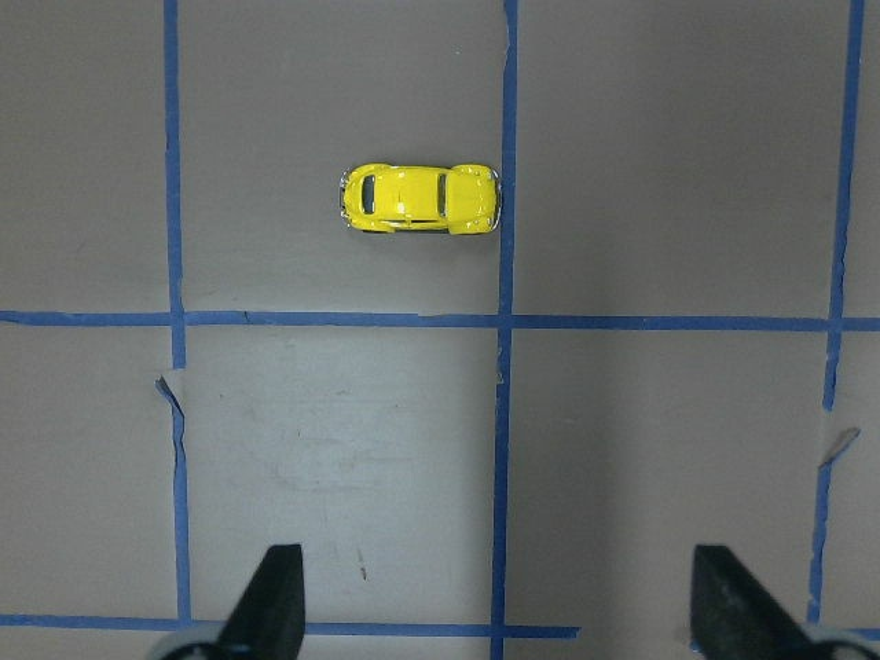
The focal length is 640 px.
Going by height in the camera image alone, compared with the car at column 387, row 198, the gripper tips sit lower.
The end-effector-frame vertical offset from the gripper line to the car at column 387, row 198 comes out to 12 cm up.
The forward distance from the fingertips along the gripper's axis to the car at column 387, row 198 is 28 cm.
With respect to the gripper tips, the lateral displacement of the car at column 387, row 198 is 5 cm to the left.
